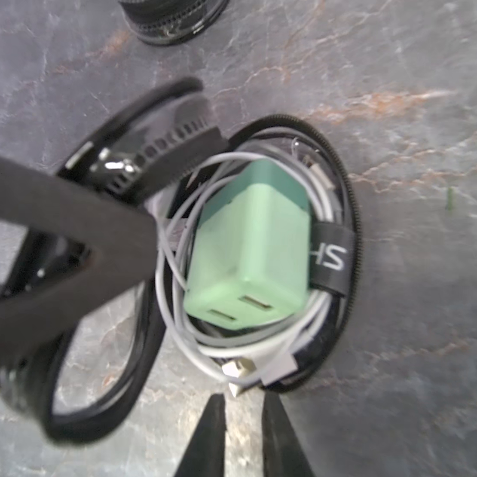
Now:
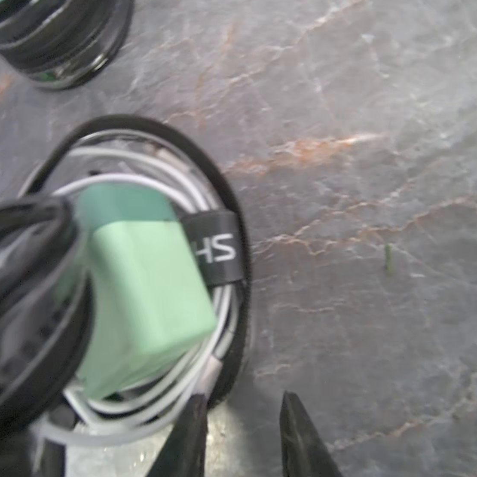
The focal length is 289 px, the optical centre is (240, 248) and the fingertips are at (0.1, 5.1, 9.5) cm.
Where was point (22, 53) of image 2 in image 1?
[142, 9]
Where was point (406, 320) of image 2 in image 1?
[461, 255]
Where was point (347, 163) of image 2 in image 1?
[419, 115]
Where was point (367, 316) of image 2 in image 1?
[423, 248]
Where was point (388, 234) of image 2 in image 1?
[452, 178]
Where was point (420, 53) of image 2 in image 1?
out of view
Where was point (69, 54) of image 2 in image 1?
[181, 13]
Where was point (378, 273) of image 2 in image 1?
[438, 212]
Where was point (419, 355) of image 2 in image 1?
[470, 286]
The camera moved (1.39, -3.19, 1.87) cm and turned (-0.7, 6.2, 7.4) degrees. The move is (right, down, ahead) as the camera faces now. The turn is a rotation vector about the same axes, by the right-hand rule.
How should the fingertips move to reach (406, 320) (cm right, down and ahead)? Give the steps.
Match in image 1: (461, 255)
Lens distortion: small
With the camera's turn undone = (461, 255) rotated by (0.7, -6.2, -7.4) degrees = (414, 227)
Disparity in y = 227 - 320 = -93 px
Pixels from centre = 227 - 248 = -21 px
Depth = (focal length * move down - pixels from centre * move ahead) / disparity = (289 * (-3.19) - (-21) * 1.87) / (-93) = (-921.91 - (-39.27)) / (-93) = -882.64 / (-93) = 9.5 cm
Right of the camera ~ 5.4 cm
Down from the camera ~ 2.2 cm
From the fingertips = (right, down, depth) - fingertips = (5.4, 2.2, 9.5) - (0.1, 5.1, 9.5) = (5.3, -2.9, 0.0) cm
If I closed now, would that point be between the fingertips? no
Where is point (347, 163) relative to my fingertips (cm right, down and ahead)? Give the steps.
Match in image 1: (419, 115)
Lens distortion: small
With the camera's turn undone = (419, 115) rotated by (0.7, -6.2, -7.4) degrees = (362, 99)
Disparity in y = 99 - 163 = -64 px
Pixels from centre = 99 - 248 = -149 px
Depth = (focal length * move down - pixels from centre * move ahead) / disparity = (289 * (-3.19) - (-149) * 1.87) / (-64) = (-921.91 - (-278.63)) / (-64) = -643.28 / (-64) = 10.1 cm
Right of the camera ~ 3.7 cm
Down from the camera ~ -2.7 cm
From the fingertips = (right, down, depth) - fingertips = (3.7, -2.7, 10.1) - (0.1, 5.1, 9.5) = (3.6, -7.8, 0.6) cm
If I closed now, would that point be between the fingertips? no
